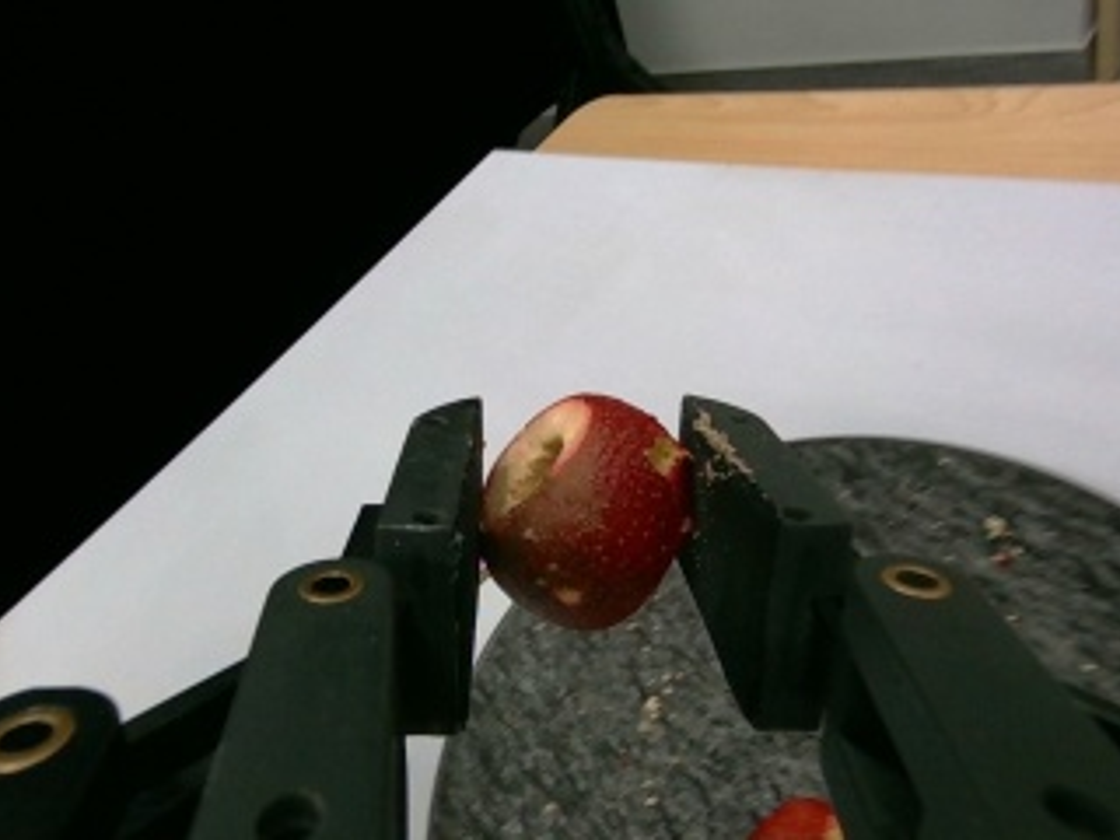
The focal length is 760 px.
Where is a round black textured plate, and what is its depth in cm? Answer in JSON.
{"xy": [607, 747], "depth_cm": 21.8}
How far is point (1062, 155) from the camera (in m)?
0.32
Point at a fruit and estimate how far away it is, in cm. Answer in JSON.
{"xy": [586, 502], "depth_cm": 9.4}
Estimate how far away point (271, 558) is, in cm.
36.6
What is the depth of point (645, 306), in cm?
36.3
